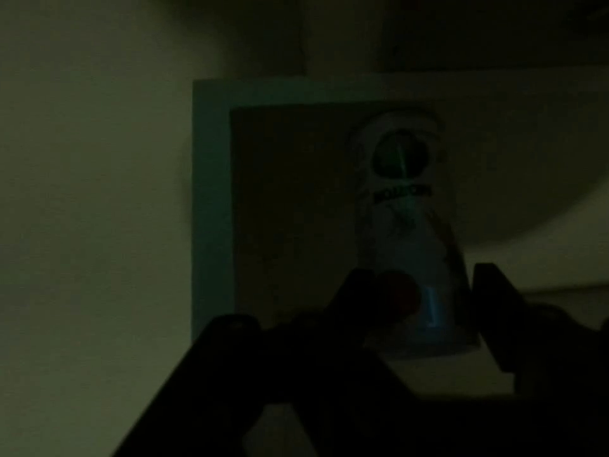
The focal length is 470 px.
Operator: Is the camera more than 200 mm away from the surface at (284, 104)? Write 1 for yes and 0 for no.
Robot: 0
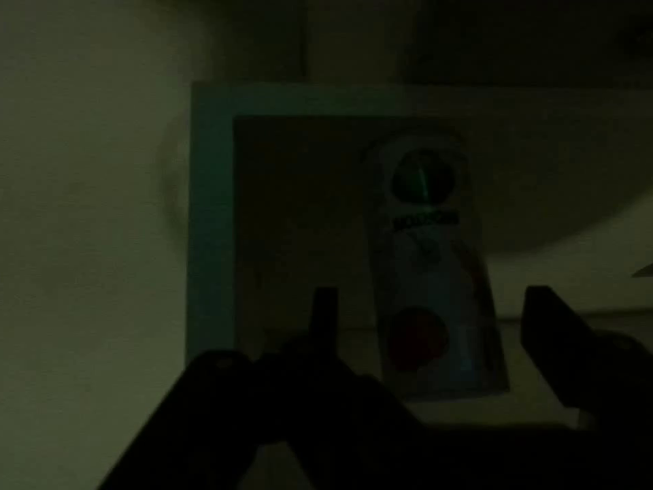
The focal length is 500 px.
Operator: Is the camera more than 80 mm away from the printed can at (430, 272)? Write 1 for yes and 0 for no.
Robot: 1
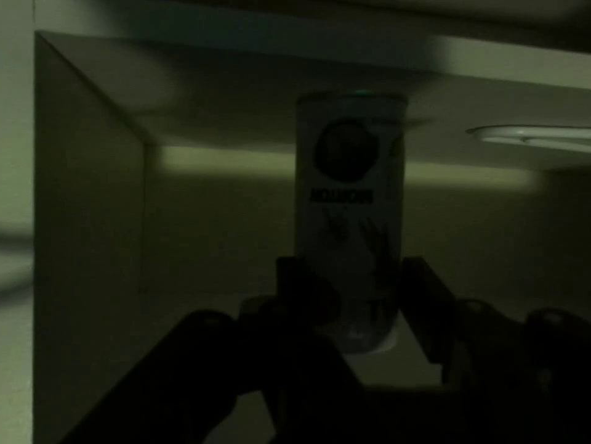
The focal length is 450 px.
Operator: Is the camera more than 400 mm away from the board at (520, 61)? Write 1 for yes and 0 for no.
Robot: 0
